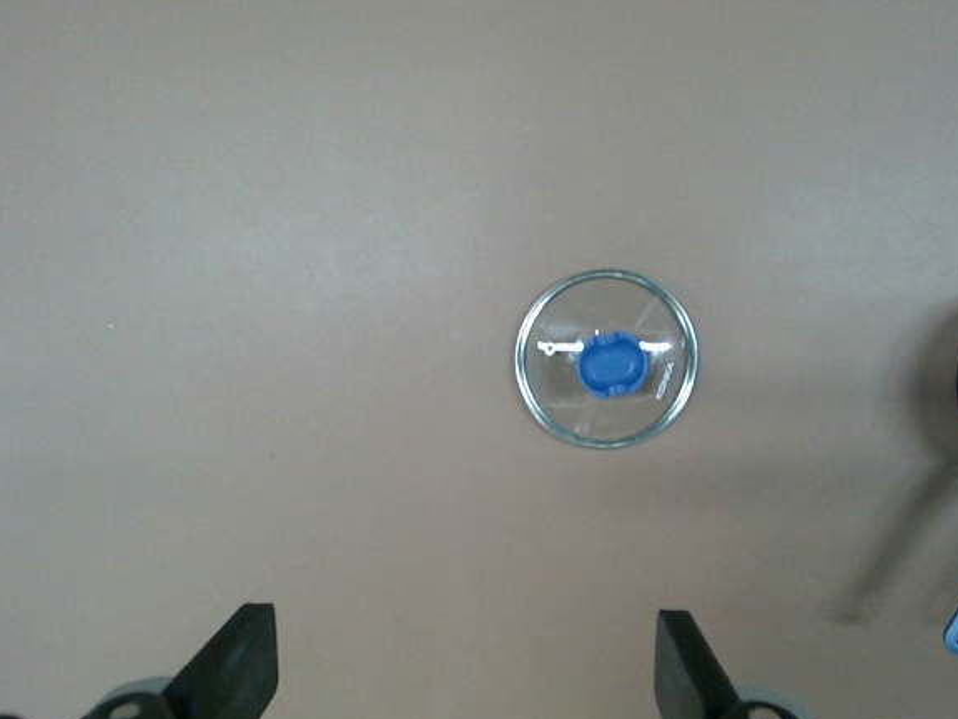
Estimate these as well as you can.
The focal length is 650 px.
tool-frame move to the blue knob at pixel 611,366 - right 0.101m, then up 0.058m, then forward 0.411m
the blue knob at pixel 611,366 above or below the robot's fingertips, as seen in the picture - above
